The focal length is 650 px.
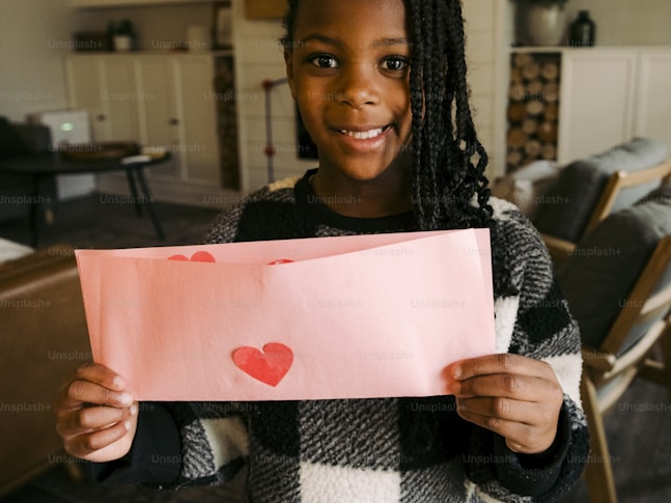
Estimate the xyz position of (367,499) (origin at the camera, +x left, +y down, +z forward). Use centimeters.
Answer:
(-4, 26, 71)

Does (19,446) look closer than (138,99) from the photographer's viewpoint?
Yes

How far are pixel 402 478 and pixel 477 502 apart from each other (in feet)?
0.45

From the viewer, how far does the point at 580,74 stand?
3.70 meters

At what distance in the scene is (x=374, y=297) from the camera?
0.56m

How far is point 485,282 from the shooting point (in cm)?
55

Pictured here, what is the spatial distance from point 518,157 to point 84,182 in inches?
149

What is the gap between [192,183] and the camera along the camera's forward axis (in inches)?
217

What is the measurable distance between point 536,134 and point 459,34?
352 cm

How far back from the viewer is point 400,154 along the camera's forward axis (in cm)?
71

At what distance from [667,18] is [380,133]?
382cm

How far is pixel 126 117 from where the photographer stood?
18.7 feet

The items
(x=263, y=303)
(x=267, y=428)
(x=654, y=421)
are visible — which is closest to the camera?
(x=263, y=303)

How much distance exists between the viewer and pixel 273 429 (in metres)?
0.74

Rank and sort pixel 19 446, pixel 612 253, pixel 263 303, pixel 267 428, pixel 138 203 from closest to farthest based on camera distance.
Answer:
pixel 263 303 < pixel 267 428 < pixel 612 253 < pixel 19 446 < pixel 138 203

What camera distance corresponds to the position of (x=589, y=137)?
3767mm

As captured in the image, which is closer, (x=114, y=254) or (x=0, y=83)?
(x=114, y=254)

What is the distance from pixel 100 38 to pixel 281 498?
6019 millimetres

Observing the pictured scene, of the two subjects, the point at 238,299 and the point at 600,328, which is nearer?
the point at 238,299

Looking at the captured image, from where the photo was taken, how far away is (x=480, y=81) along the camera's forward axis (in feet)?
12.8

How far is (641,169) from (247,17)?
3265 millimetres

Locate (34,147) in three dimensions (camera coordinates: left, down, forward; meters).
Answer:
(2.21, -0.77, 4.98)

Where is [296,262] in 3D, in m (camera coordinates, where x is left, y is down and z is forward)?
(0.03, 0.01, 0.55)
